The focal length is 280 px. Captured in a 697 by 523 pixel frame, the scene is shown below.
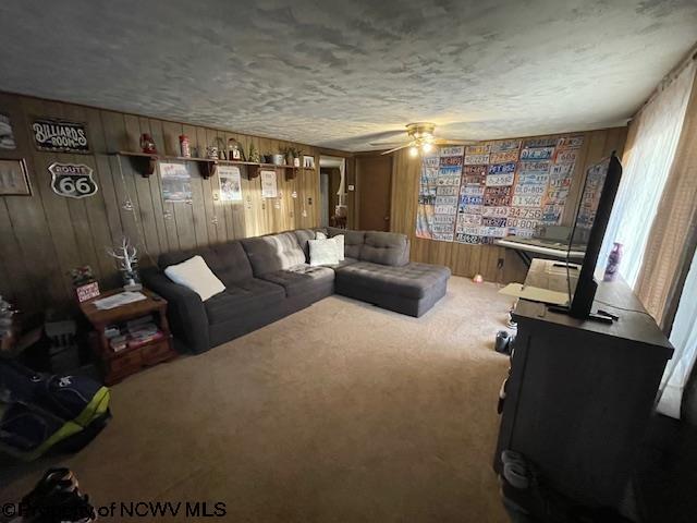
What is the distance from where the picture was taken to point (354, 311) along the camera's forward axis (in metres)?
3.37

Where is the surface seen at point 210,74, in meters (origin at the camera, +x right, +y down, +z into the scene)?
(-0.85, -1.15, 1.71)

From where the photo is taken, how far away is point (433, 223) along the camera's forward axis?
4.84 metres

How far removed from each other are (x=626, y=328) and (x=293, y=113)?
9.12 feet

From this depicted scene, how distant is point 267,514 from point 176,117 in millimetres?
3229

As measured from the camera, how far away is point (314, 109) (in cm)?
247

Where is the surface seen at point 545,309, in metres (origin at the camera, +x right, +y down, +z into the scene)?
(0.92, 0.23, 1.30)

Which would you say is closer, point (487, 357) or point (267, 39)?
point (267, 39)

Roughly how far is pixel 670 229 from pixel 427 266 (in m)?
2.53

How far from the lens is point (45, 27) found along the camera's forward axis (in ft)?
3.83

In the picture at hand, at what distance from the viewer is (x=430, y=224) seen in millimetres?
4871

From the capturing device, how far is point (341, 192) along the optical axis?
621 centimetres

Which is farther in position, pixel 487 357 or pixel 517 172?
pixel 517 172

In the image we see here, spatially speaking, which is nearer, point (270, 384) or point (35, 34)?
point (35, 34)

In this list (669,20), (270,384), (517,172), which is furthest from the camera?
(517,172)

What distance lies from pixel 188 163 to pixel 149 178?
17.4 inches

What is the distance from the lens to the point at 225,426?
1719 millimetres

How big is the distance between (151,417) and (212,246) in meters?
1.89

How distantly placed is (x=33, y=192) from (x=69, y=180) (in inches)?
9.5

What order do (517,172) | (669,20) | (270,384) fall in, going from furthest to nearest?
(517,172) → (270,384) → (669,20)

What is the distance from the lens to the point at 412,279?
3305mm

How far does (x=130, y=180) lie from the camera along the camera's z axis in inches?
105

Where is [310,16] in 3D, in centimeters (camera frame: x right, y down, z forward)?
(-15, -99, 112)
